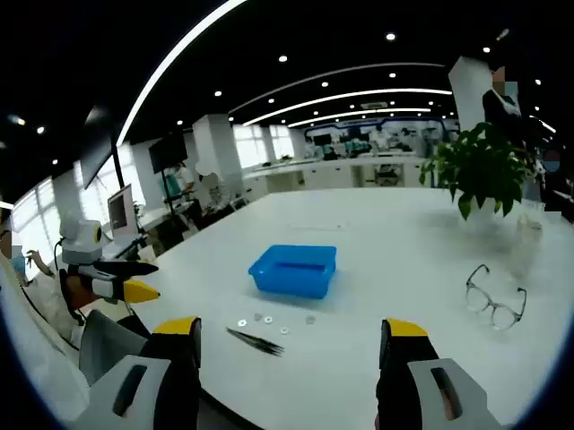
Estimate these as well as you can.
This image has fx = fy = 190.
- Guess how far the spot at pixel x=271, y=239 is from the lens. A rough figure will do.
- 55 centimeters
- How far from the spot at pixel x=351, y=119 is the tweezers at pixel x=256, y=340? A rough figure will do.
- 580 centimeters
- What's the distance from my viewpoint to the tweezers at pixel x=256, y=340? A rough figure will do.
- 25 centimeters
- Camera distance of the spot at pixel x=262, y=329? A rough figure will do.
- 27 centimeters
